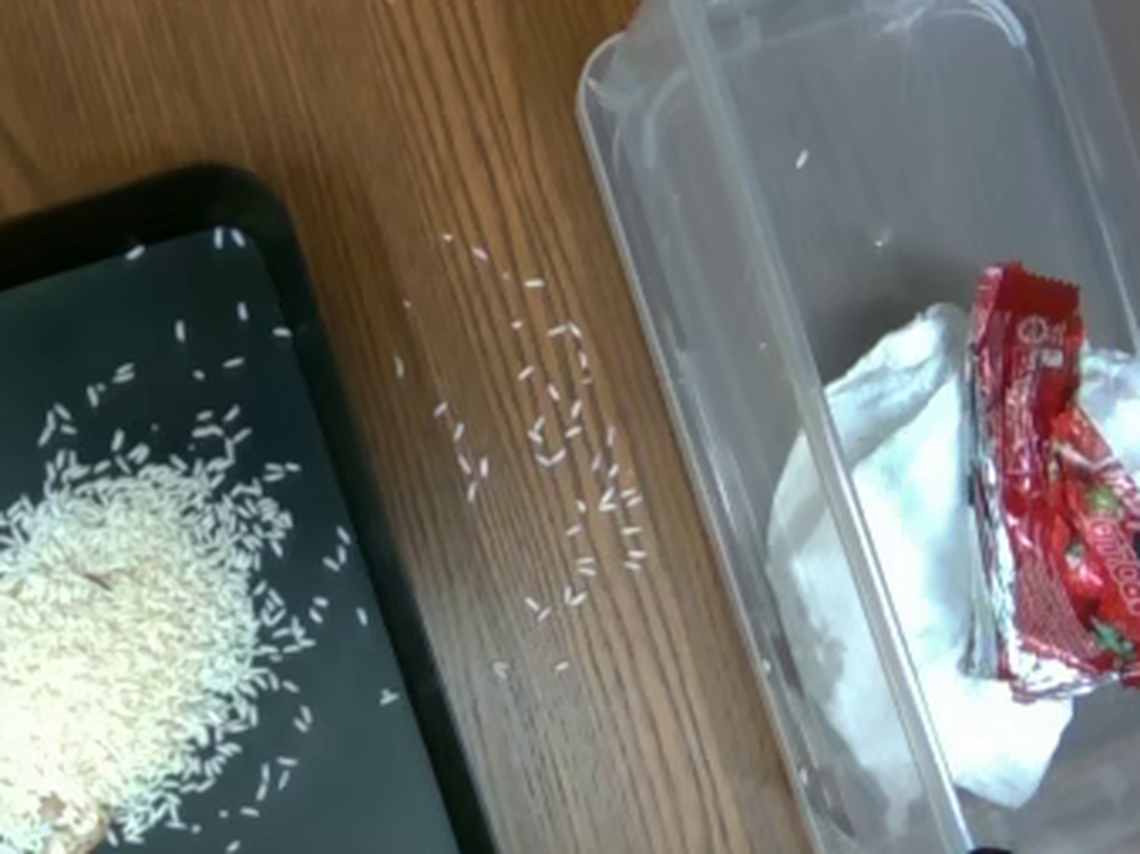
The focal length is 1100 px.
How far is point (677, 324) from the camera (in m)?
0.376
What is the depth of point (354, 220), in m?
0.368
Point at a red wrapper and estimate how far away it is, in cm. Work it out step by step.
Position in the image: (1094, 610)
Endpoints: (1056, 284), (1100, 685)
Size in the image = sqrt((1100 - 1056)**2 + (685 - 284)**2) = 403 px
True size ~ 12.2 cm
Distance from the camera = focal length * true size / size in the image = 1100 * 12.2 / 403 = 33.3 cm
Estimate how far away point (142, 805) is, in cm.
36.1
